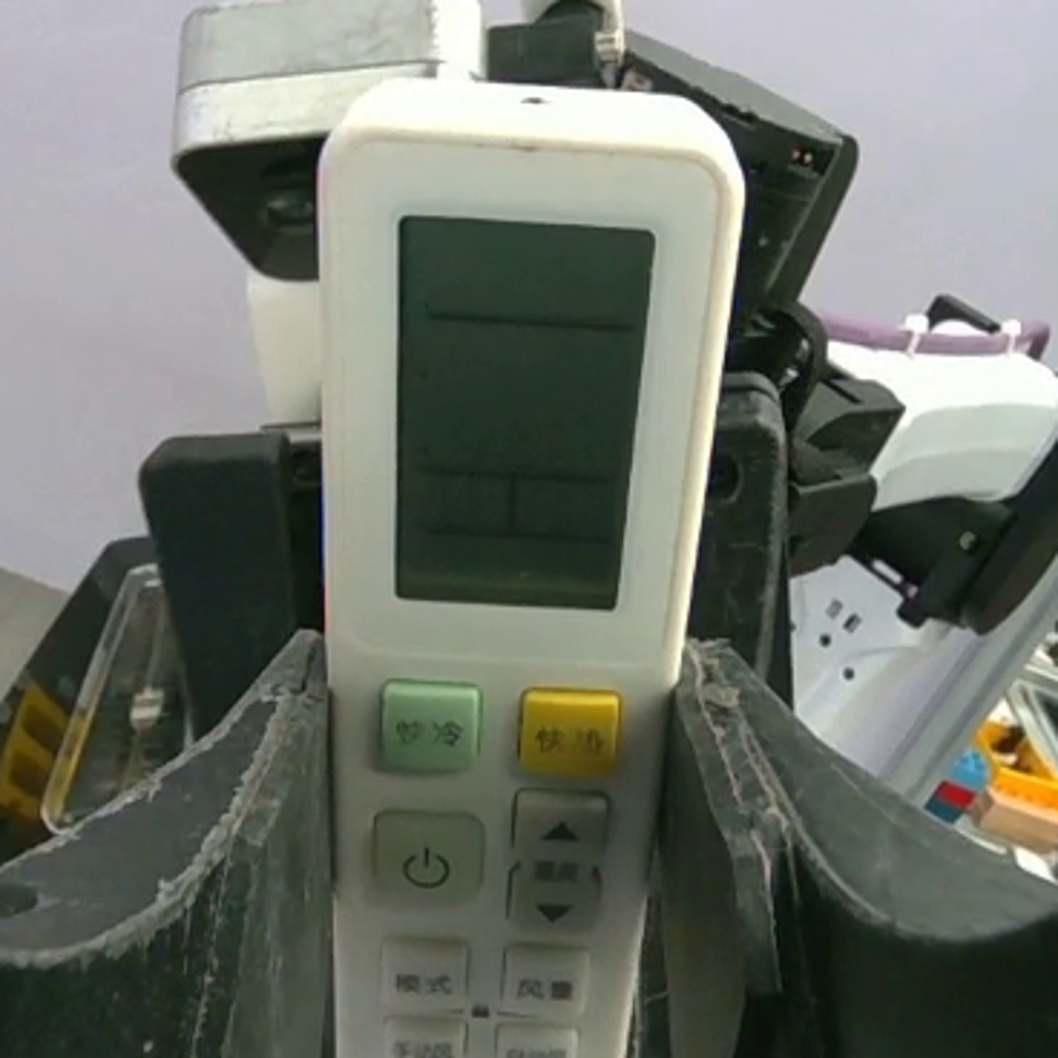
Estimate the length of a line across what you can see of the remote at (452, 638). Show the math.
Real span: about 3.4 cm
Endpoints: (326, 638), (682, 638)
Apparent span = 682 - 326 = 356 px
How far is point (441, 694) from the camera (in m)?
0.12
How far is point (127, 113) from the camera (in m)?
0.76
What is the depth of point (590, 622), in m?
0.12
